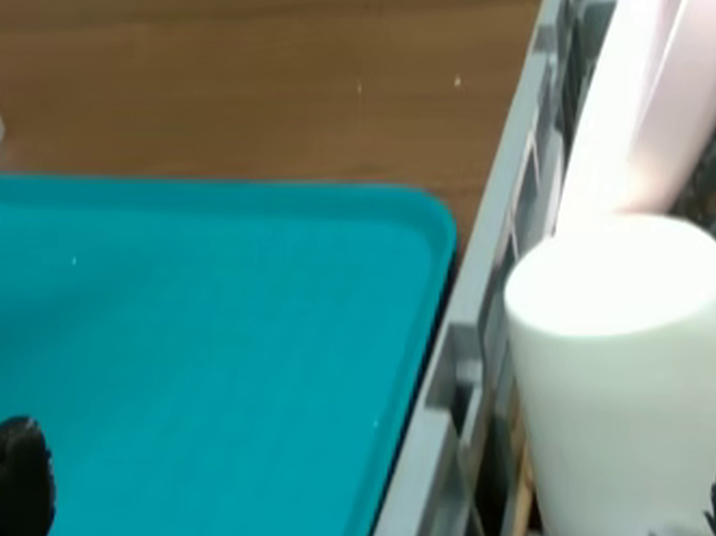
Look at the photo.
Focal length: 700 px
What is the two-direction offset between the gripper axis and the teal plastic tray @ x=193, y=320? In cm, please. left 9.8 and down 13.5
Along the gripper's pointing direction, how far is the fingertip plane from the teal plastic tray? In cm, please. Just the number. 23.2
